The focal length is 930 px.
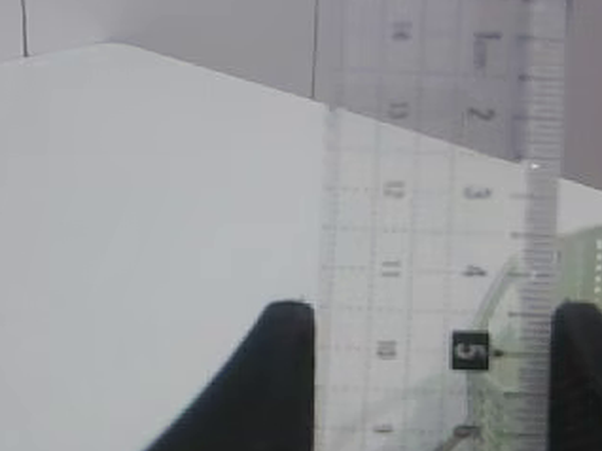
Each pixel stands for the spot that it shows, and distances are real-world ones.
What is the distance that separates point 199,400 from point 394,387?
3.0 centimetres

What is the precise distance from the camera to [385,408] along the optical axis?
118 mm

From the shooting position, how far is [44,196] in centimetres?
61.5

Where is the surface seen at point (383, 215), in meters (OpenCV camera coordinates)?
(0.010, -0.001, 0.116)

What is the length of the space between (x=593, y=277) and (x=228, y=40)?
2.469ft

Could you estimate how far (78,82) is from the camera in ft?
2.706

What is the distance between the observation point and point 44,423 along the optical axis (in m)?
0.412

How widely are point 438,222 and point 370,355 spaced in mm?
18

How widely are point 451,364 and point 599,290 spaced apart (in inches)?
11.55

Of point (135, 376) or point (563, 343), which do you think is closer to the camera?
point (563, 343)

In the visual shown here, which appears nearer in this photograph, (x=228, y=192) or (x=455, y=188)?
(x=455, y=188)

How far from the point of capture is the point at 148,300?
0.502 m

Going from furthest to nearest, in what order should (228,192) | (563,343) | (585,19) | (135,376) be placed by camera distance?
(585,19)
(228,192)
(135,376)
(563,343)

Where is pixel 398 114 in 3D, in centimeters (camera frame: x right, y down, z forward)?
(1.2, -1.4, 11.4)

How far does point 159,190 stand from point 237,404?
0.540 metres

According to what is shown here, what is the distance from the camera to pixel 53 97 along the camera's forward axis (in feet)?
2.579

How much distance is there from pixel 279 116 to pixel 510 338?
26.07 inches

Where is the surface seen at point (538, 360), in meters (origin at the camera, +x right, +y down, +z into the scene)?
(0.029, 0.017, 0.115)

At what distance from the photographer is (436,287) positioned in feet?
0.380

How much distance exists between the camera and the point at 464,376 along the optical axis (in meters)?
0.116

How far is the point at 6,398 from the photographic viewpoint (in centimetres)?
42.8

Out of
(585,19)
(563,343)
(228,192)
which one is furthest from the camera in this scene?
(585,19)

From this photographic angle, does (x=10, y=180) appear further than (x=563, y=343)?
Yes
